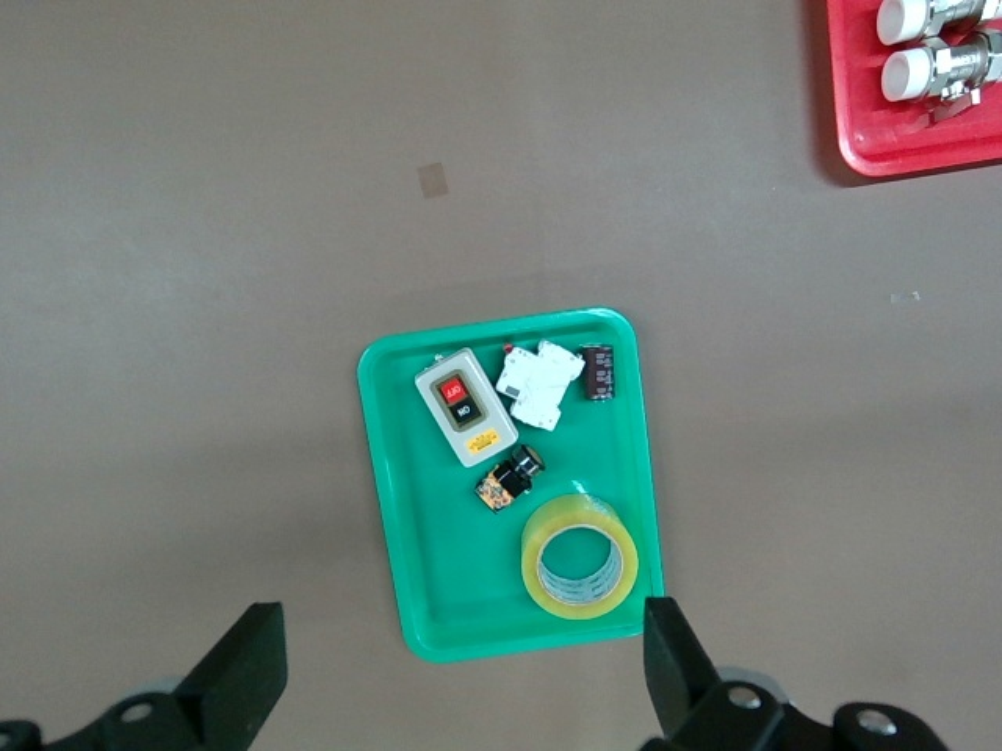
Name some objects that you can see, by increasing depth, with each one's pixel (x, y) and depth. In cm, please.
- metal valve: [952, 74]; 52.3 cm
- white plastic circuit breaker: [537, 382]; 56.9 cm
- red plastic tray: [877, 136]; 57.0 cm
- black cylindrical capacitor: [598, 359]; 57.6 cm
- yellow tape roll: [594, 596]; 58.8 cm
- green plastic tray: [461, 593]; 62.8 cm

